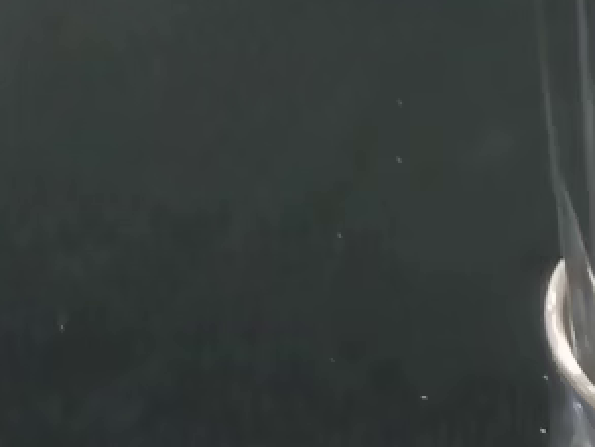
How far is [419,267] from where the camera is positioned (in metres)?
0.398

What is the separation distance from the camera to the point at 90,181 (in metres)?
0.446

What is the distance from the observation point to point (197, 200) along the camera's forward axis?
1.418 feet

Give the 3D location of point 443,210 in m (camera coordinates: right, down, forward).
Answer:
(0.049, -0.004, 0.415)

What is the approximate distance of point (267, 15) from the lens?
505mm

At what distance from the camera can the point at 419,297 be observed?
0.389 meters

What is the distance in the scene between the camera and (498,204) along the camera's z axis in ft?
1.358

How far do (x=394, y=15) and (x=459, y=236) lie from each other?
126mm

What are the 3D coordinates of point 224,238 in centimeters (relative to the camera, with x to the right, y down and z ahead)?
(-2.5, 0.5, 41.8)

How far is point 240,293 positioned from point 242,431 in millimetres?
53

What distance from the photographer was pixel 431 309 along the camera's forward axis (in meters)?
0.386

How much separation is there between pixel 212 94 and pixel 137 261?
0.087m

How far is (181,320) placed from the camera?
0.395 m

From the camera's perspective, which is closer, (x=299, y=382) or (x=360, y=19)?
(x=299, y=382)

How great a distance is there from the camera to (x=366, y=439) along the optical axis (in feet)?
1.166

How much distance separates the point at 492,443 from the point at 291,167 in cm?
13.3

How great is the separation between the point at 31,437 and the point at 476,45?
22.2cm

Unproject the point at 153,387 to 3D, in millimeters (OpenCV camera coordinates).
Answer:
(-43, 49, 378)

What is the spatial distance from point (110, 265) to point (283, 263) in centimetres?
5.8
